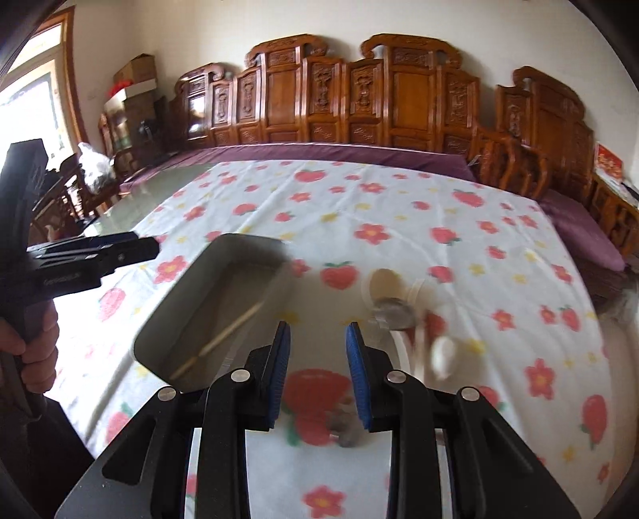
estimated depth of pixel <191, 253> (millimetres):
391
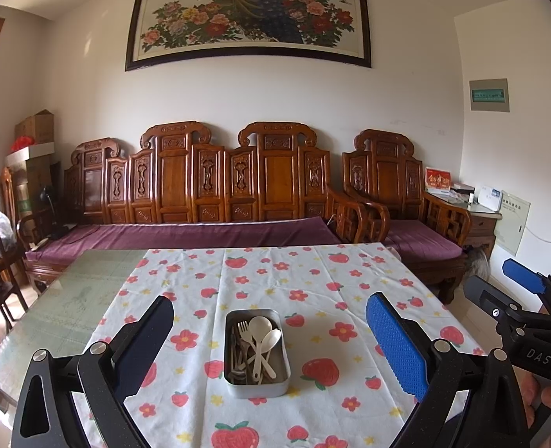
estimated depth of pixel <402, 120> (millimetres):
1578
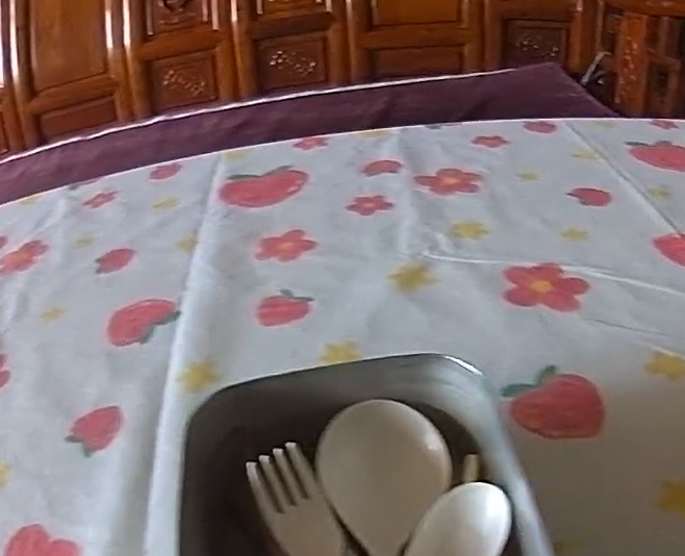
estimated depth of pixel <518, 220> (millimetres):
469
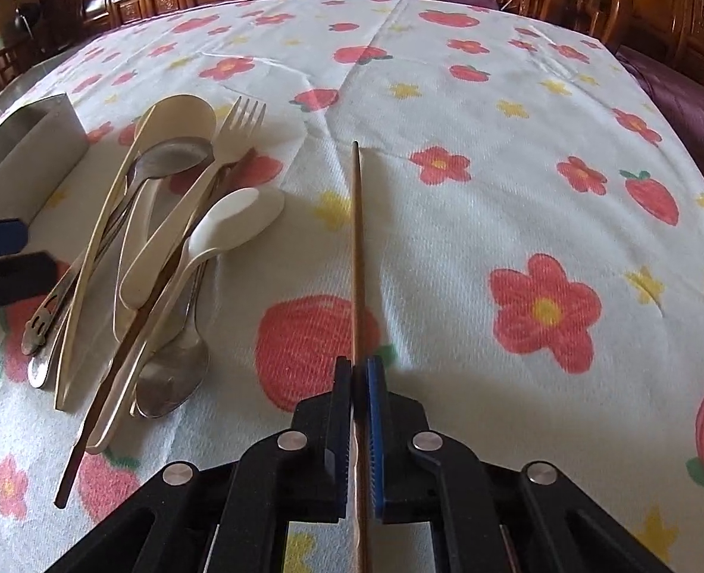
estimated depth of pixel <462, 124> (millimetres):
218
